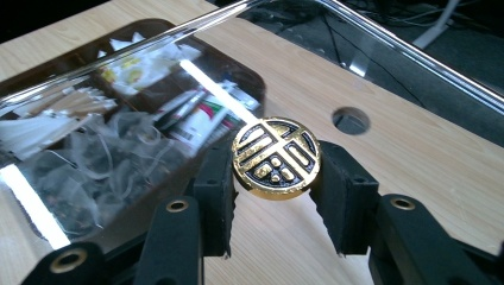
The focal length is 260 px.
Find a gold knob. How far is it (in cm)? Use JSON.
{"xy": [275, 147], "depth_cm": 8.8}
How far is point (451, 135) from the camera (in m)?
0.32
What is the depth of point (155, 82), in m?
0.32
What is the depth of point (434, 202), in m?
0.27
